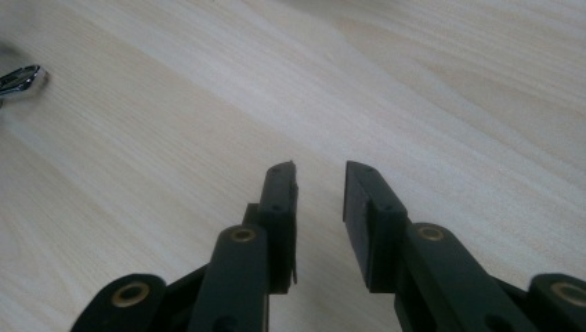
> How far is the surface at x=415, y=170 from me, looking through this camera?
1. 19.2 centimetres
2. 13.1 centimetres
2
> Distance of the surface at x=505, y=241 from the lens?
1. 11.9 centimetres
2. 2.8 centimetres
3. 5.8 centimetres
1
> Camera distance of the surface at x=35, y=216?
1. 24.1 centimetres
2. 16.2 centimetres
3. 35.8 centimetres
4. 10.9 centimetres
2
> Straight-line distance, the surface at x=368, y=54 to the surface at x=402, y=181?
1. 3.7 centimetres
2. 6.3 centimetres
2
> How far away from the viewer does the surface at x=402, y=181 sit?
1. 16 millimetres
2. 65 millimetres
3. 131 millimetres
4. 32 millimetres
3
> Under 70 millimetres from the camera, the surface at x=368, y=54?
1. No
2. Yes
1
